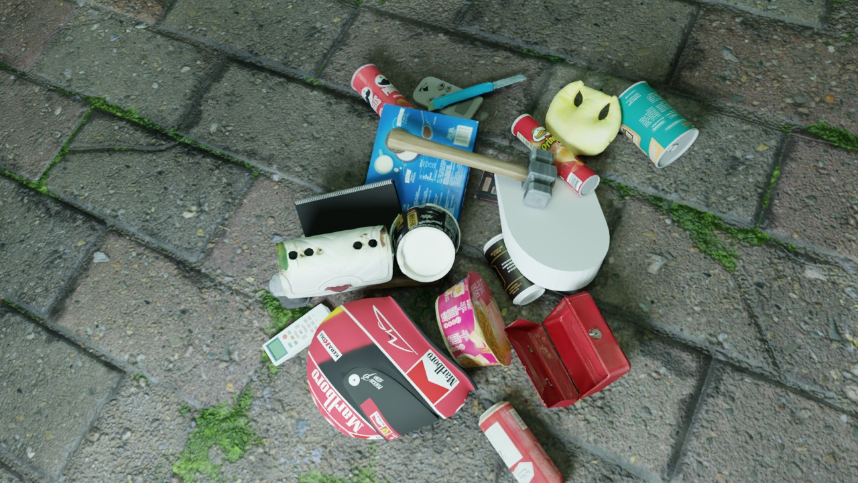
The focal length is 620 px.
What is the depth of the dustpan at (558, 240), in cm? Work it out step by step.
Edges: (560, 178), (560, 291)
Physical size across the line of sight ≈ 21.5 cm
Size in pixels = 291 − 178 = 113 px
Distance = focal length × physical size ÷ size in pixels = 620 × 21.5 ÷ 113 = 118.0 cm
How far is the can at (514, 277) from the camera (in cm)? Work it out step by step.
Edges: (486, 242), (533, 301)
Physical size across the line of sight ≈ 14.2 cm
Size in pixels = √((533 − 486)² + (301 − 242)²) = 75 px
Distance = focal length × physical size ÷ size in pixels = 620 × 14.2 ÷ 75 = 117.4 cm
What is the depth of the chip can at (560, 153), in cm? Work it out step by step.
Edges: (515, 118), (594, 190)
Physical size across the line of sight ≈ 21.3 cm
Size in pixels = √((594 − 515)² + (190 − 118)²) = 107 px
Distance = focal length × physical size ÷ size in pixels = 620 × 21.3 ÷ 107 = 123.4 cm
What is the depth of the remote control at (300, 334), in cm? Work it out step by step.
Edges: (267, 355), (330, 310)
Physical size across the line of sight ≈ 15.0 cm
Size in pixels = √((330 − 267)² + (355 − 310)²) = 77 px
Distance = focal length × physical size ÷ size in pixels = 620 × 15.0 ÷ 77 = 120.8 cm
